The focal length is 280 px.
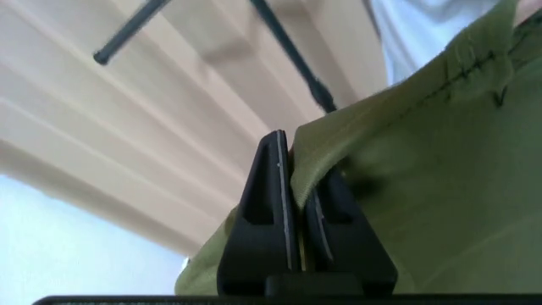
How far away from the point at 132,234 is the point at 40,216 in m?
0.43

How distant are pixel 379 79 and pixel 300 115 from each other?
276 mm

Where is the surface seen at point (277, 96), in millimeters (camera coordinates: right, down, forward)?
(19, -174, 882)

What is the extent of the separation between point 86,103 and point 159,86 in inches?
10.79

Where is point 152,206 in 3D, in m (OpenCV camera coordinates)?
(-0.599, 0.279, 1.381)

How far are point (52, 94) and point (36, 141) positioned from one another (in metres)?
0.29

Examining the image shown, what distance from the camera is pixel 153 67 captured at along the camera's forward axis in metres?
0.81

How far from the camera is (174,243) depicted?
1620 millimetres

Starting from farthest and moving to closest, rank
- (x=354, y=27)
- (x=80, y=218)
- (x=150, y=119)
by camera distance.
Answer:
1. (x=80, y=218)
2. (x=150, y=119)
3. (x=354, y=27)

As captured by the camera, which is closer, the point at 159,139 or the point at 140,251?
the point at 159,139

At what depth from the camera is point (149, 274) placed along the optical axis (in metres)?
1.50

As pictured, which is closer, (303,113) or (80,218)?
(303,113)

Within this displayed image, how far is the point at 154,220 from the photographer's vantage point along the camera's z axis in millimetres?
1511

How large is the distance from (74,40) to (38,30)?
0.275 ft

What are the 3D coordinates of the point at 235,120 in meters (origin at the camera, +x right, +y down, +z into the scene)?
(-0.130, -0.107, 0.988)

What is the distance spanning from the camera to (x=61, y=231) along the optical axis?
121.8 cm

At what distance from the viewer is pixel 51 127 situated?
0.99 m

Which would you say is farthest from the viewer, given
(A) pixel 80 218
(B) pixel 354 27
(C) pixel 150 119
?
(A) pixel 80 218

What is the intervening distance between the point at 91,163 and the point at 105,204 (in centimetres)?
33.9

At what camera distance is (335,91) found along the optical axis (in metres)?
0.87

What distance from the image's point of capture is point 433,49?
1.882 ft

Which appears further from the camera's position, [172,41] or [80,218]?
[80,218]

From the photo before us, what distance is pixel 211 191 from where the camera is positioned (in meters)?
1.26
